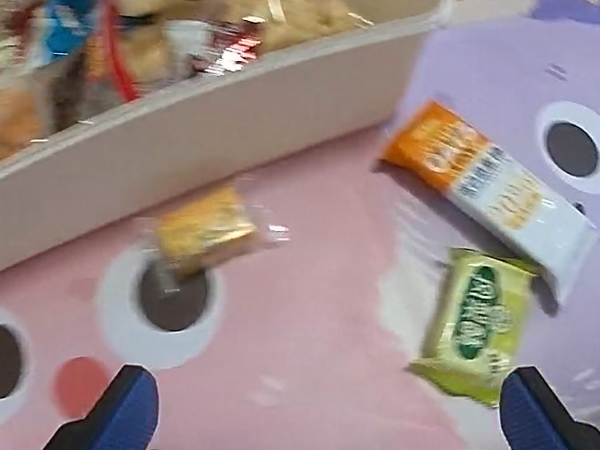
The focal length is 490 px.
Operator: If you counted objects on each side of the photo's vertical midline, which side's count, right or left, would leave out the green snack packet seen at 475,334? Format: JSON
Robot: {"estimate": "left"}
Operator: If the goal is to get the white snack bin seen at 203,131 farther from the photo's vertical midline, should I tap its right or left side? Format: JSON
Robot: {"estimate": "right"}
